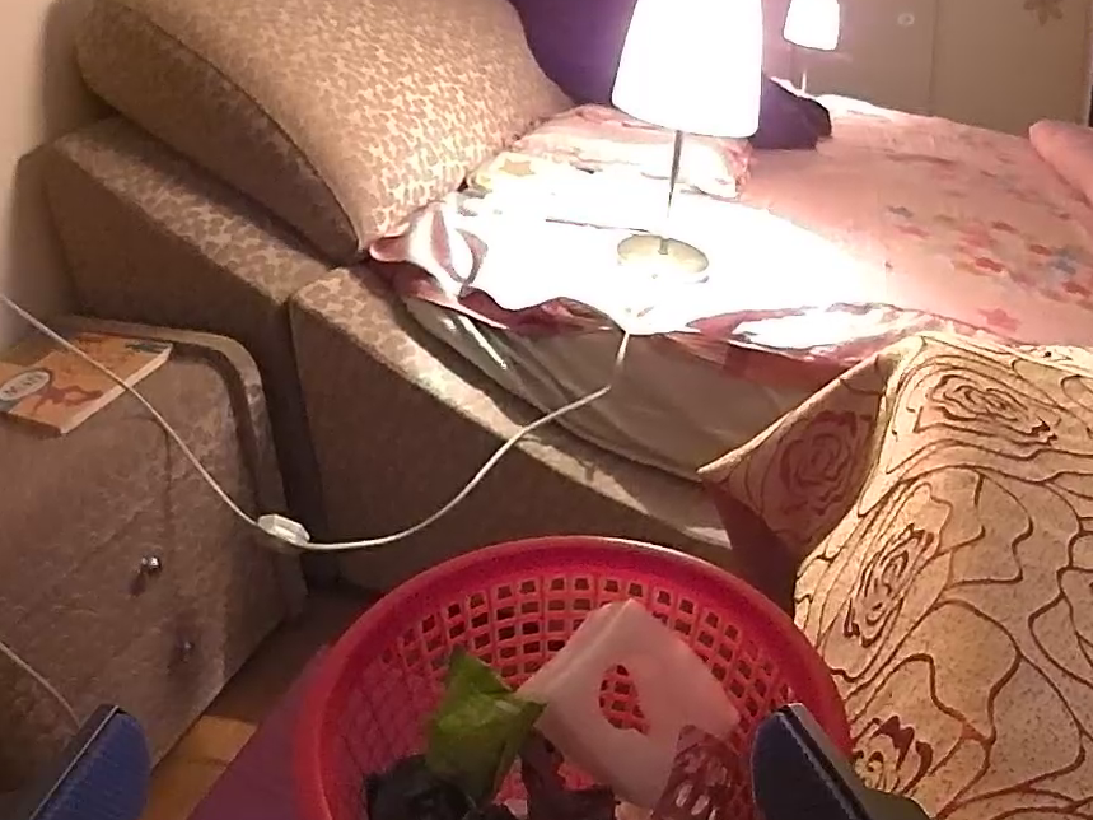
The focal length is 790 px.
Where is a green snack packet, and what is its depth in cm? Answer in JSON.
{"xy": [477, 728], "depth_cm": 31.7}
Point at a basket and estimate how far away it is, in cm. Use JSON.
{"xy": [512, 602], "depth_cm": 36.1}
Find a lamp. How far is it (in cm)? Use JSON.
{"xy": [689, 74], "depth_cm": 69.8}
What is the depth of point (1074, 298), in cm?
76.8
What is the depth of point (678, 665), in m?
0.329
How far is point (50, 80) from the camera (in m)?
0.866
